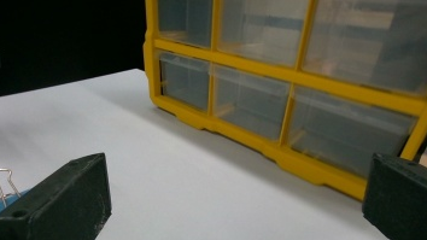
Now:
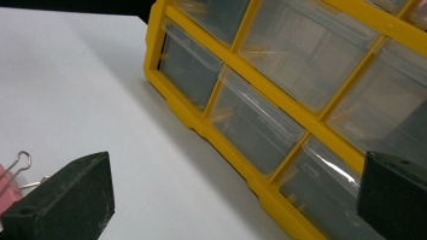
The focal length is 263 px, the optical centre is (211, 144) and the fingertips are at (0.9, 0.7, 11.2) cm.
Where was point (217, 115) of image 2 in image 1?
[220, 110]
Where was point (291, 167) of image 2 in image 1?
[294, 124]
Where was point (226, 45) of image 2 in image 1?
[206, 48]
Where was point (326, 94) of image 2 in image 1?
[294, 48]
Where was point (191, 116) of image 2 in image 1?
[199, 118]
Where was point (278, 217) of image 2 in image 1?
[299, 172]
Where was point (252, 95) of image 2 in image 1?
[240, 76]
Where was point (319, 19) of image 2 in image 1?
out of view
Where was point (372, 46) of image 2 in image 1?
out of view
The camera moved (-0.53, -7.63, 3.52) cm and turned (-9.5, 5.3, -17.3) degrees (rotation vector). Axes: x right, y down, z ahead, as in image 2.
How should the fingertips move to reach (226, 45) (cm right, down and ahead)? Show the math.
Match in image 1: (206, 48)
Lens distortion: small
Without the rotation = (206, 48) rotated by (9.5, -5.3, 17.3) degrees = (219, -5)
Parallax in y = -5 - 45 = -50 px
Pixels from centre = -5 - 144 = -149 px
Depth = (focal length · move down - pixels from centre · move ahead) / parallax = (263 · (-7.63) - (-149) · 3.52) / (-50) = (-2006.69 - (-524.48)) / (-50) = -1482.21 / (-50) = 29.6 cm
Right of the camera = (x - centre x) · depth / focal length = (226 - 211) · 29.6 / 263 = 1.7 cm
Down from the camera = (y - centre y) · depth / focal length = (45 - 144) · 29.6 / 263 = -11.1 cm
From the fingertips = (right, down, depth) - fingertips = (1.7, -11.1, 29.6) - (0.9, 0.7, 11.2) = (0.8, -11.8, 18.4) cm
Would closing now pinch that exact spot? no
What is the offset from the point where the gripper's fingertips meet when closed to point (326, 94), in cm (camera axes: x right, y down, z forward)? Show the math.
Match in image 1: (294, 48)
Lens distortion: small
Without the rotation = (294, 48) rotated by (9.5, -5.3, 17.3) degrees = (305, 27)
Parallax in y = 27 - 94 = -67 px
Pixels from centre = 27 - 144 = -117 px
Depth = (focal length · move down - pixels from centre · move ahead) / parallax = (263 · (-7.63) - (-117) · 3.52) / (-67) = (-2006.69 - (-411.84)) / (-67) = -1594.85 / (-67) = 23.8 cm
Right of the camera = (x - centre x) · depth / focal length = (326 - 211) · 23.8 / 263 = 10.4 cm
Down from the camera = (y - centre y) · depth / focal length = (94 - 144) · 23.8 / 263 = -4.5 cm
From the fingertips = (right, down, depth) - fingertips = (10.4, -4.5, 23.8) - (0.9, 0.7, 11.2) = (9.5, -5.2, 12.6) cm
Would closing now pinch that exact spot? no
